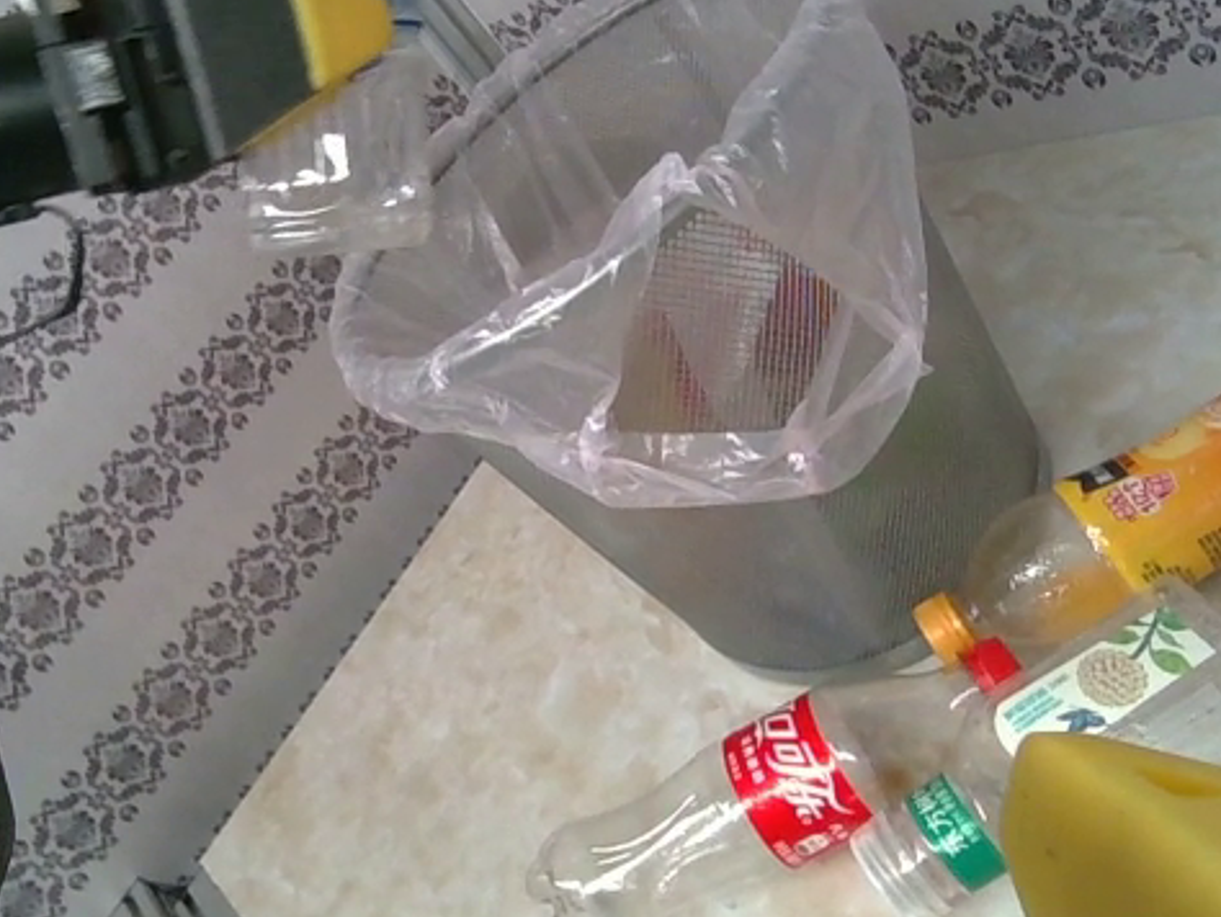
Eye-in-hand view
[request] Pick the item nearer the photo's left edge: the lake-labelled bottle at (x=771, y=797) or the white-capped bottle at (x=341, y=179)?
[reply] the white-capped bottle
[request] If you scanned the image starting at its left edge, which would you reach last, the lake-labelled bottle at (x=771, y=797) or the white-capped bottle at (x=341, y=179)?
[reply] the lake-labelled bottle
